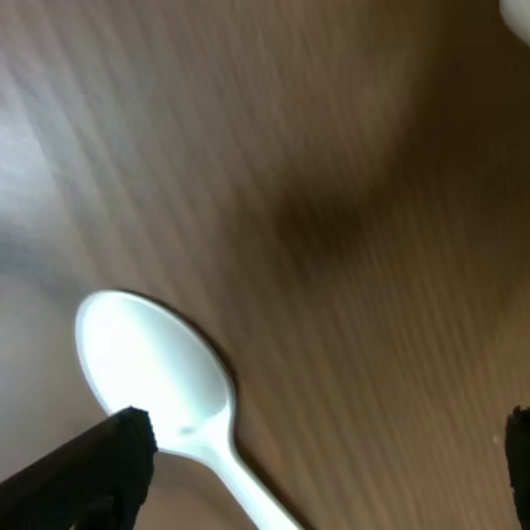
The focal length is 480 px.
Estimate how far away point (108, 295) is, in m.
0.139
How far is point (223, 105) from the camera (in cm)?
12.8
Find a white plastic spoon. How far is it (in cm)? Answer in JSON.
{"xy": [152, 368], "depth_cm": 14.6}
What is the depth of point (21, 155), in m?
0.122
